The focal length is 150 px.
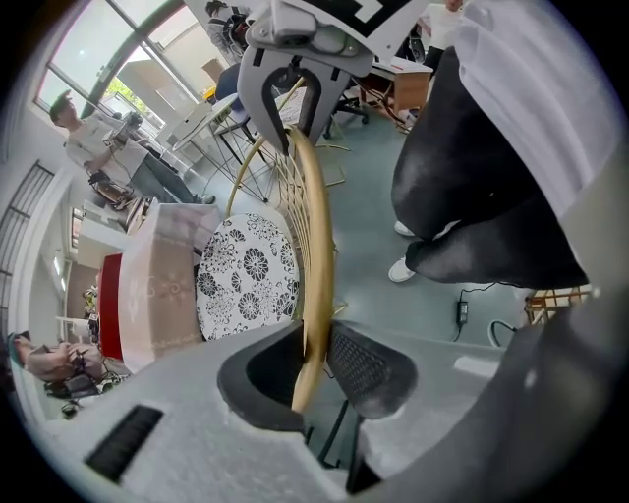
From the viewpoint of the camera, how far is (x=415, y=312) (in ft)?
2.137

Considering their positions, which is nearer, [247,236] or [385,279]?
[247,236]

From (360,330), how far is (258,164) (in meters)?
1.596

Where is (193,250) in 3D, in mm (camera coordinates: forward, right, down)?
(489, -478, 9)

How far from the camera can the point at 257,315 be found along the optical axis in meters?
0.352

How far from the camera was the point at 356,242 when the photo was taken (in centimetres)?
84.3

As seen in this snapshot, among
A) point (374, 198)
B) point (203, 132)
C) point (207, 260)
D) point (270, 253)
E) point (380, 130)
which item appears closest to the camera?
point (270, 253)

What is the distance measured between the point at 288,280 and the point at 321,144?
1.244 m

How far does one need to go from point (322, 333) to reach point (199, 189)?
2187mm

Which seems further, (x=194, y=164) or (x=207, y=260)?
(x=194, y=164)

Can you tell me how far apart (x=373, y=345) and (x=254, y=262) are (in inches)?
15.93

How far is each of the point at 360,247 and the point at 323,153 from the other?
83.2 cm

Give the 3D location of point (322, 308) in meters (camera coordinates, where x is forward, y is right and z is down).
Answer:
(0.096, 0.005, 0.041)

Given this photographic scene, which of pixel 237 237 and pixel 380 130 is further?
pixel 380 130

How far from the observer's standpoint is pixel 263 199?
1.117 m

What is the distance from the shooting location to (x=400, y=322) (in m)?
0.660

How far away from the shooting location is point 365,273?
783 mm

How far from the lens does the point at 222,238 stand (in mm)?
450

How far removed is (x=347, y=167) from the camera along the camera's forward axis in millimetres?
997

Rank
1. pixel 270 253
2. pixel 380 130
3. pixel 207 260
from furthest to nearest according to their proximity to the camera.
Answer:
1. pixel 380 130
2. pixel 207 260
3. pixel 270 253

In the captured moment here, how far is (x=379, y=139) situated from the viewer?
39.41 inches

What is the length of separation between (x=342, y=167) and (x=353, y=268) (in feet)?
2.424

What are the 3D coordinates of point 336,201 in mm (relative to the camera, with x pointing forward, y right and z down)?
(948, 144, -304)
